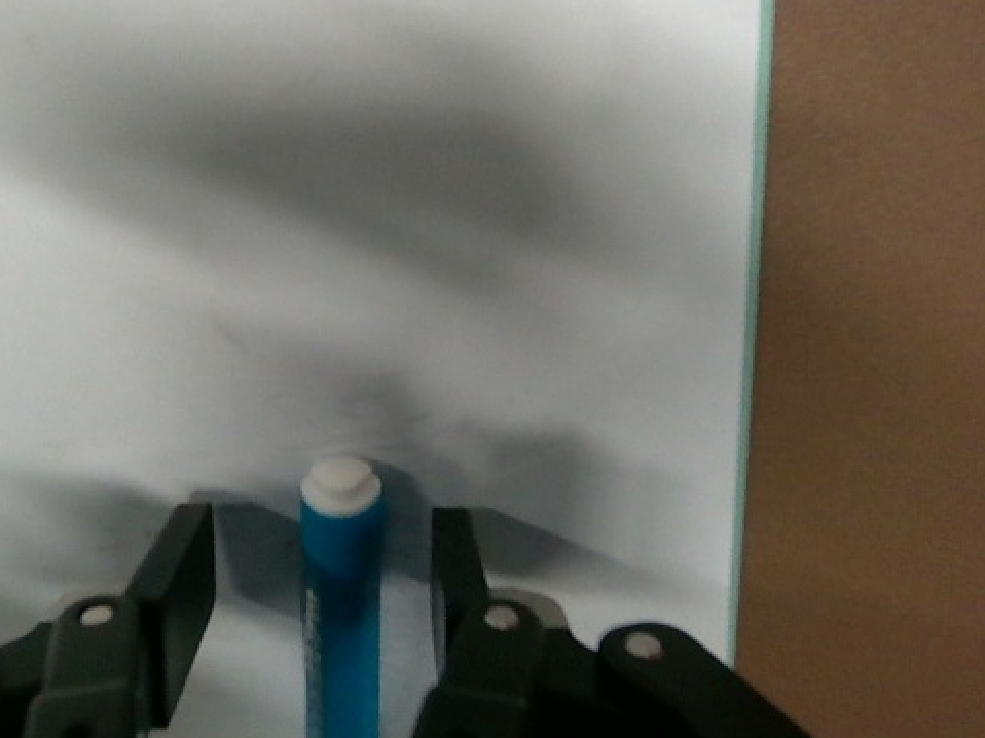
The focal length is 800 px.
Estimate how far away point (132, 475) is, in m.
0.161
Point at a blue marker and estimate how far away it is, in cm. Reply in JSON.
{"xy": [344, 512], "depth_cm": 14.8}
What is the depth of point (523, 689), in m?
0.098
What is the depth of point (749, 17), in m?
0.132
